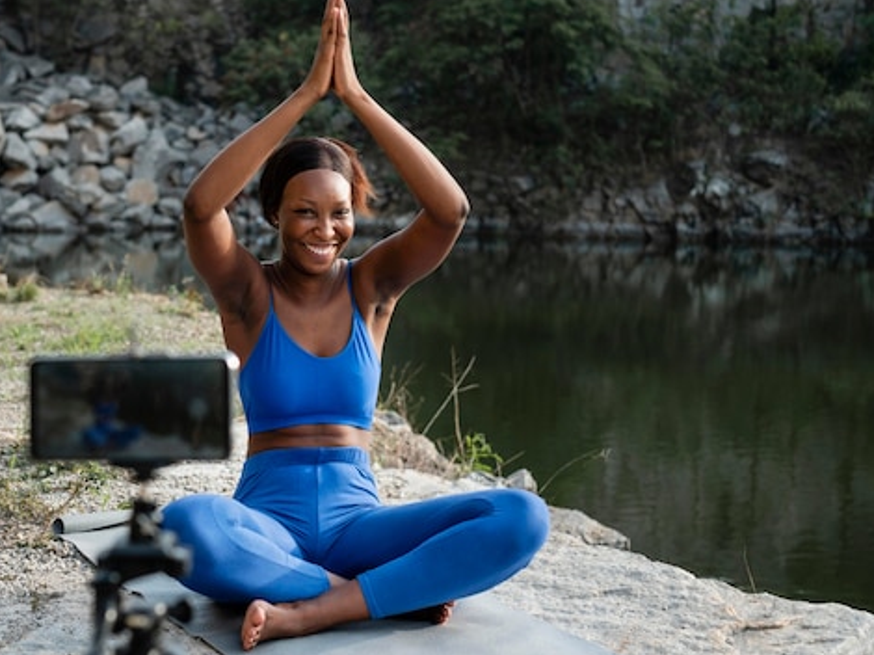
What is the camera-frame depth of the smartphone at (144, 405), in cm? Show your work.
Opposite edges: (29, 411), (232, 411)
Physical size across the view ≈ 21.0 cm
Size in pixels = 232 - 29 = 203 px
Focal length ≈ 1310 px
Distance from the camera = focal length × physical size / size in pixels = 1310 × 21.0 / 203 = 135.5 cm
